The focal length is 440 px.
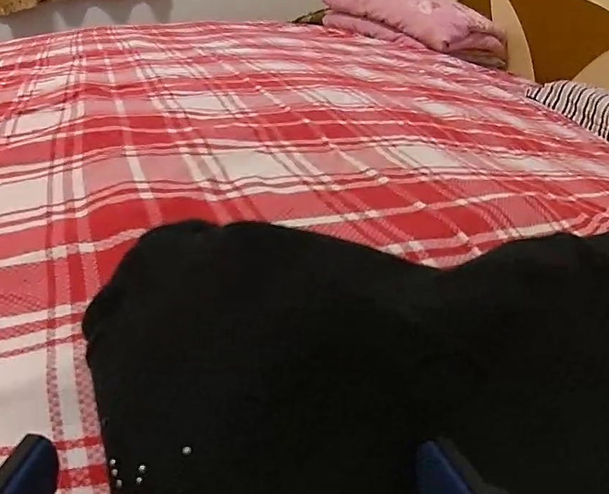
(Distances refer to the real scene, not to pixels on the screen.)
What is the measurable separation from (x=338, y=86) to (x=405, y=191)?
302mm

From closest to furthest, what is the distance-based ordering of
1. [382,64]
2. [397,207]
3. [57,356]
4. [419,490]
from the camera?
1. [419,490]
2. [57,356]
3. [397,207]
4. [382,64]

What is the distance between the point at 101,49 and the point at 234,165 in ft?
1.946

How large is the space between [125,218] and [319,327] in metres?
0.147

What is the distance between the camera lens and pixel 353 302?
0.129 m

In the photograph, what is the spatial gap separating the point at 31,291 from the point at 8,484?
118mm

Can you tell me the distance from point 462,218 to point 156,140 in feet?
0.743

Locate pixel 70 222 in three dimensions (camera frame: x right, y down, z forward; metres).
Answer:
(-0.124, -0.017, 0.214)

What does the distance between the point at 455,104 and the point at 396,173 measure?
356mm

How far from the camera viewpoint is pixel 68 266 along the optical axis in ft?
0.607

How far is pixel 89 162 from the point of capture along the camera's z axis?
0.276 m

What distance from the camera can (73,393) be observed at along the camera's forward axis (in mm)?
135

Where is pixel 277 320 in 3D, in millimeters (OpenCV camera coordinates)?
(-8, 21, 123)

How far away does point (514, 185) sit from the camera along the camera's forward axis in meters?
0.359

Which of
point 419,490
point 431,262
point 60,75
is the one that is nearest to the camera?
point 419,490

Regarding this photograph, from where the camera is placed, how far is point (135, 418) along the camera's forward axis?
0.106m

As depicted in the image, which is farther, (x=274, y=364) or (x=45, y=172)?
(x=45, y=172)

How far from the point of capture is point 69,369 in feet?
0.467

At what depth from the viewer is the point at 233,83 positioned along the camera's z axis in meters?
0.498

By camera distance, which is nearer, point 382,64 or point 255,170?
point 255,170

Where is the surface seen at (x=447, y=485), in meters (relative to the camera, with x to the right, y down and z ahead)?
(0.035, 0.053, 0.088)

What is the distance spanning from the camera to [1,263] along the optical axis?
177 millimetres
